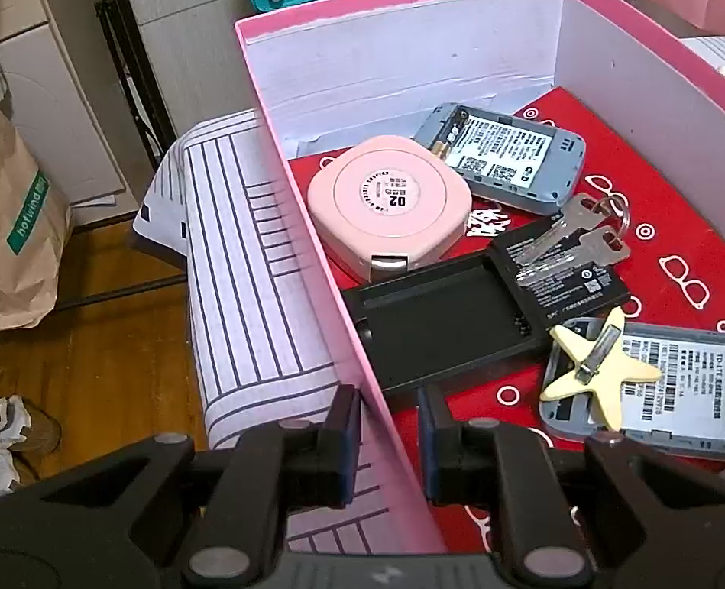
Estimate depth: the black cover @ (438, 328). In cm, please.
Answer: It's about 25.7 centimeters away.
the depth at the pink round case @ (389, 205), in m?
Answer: The depth is 0.281 meters.
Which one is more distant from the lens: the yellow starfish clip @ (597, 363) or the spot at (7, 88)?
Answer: My answer is the spot at (7, 88).
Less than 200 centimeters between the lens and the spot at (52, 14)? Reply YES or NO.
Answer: YES.
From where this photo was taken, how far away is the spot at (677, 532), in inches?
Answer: 2.4 inches, roughly.
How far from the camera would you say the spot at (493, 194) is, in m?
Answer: About 0.300 meters from the camera.
